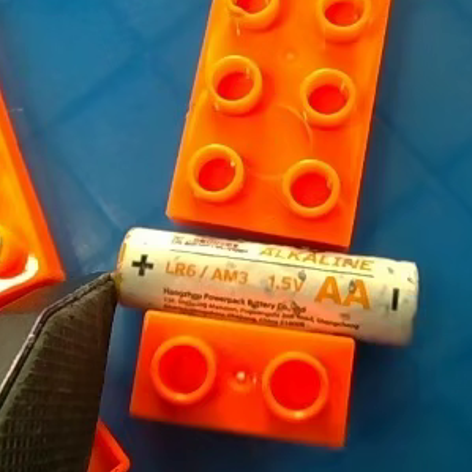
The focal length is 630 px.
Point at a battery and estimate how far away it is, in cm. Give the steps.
Position in the image: (275, 284)
Endpoints: (117, 261), (415, 305)
Size in the image = √((415 − 117)² + (305 − 261)²) = 301 px
Real size ≈ 4.8 cm
Distance = focal length × real size / size in the image = 630 × 4.8 / 301 = 10.0 cm
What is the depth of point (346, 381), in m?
0.093
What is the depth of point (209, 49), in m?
0.111
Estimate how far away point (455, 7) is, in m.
0.119
